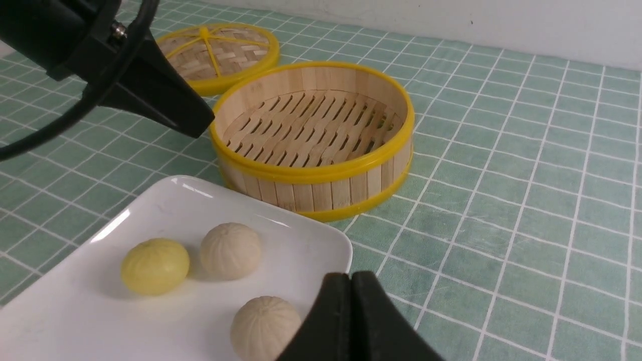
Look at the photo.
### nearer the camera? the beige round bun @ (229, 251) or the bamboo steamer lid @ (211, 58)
beige round bun

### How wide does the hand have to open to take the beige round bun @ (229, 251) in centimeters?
5.1

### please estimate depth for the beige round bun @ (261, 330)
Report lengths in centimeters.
31.9

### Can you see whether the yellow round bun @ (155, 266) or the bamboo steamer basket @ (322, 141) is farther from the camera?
bamboo steamer basket

